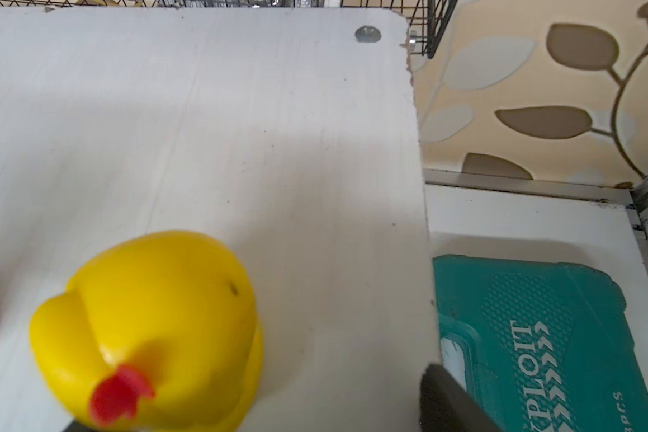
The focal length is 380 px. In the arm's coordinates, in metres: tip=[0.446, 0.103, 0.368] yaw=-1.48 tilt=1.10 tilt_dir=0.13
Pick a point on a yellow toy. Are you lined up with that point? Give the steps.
Yellow toy: at (156, 313)
Spot straight below the gripper: (277, 398)
Offset right in the picture ≈ -0.018 m
Offset up in the picture ≈ 0.006 m
Picture right, in the arm's axes = (cos(yaw), sin(yaw)) = (cos(-1.48), sin(-1.48)) = (0.091, -0.996)
Picture up, in the arm's axes = (-sin(yaw), cos(yaw)) = (0.996, 0.091)
Move = offset right * picture right + offset up * picture up = -0.018 * (0.091, -0.996) + 0.006 * (0.996, 0.091) = (0.004, 0.018) m
Target = tip + move = (0.446, 0.103) + (0.004, 0.018) = (0.450, 0.121) m
Distance to move = sqrt(0.004^2 + 0.018^2) = 0.018 m
Lined up (within 0.02 m)? 0.018 < 0.02, so yes
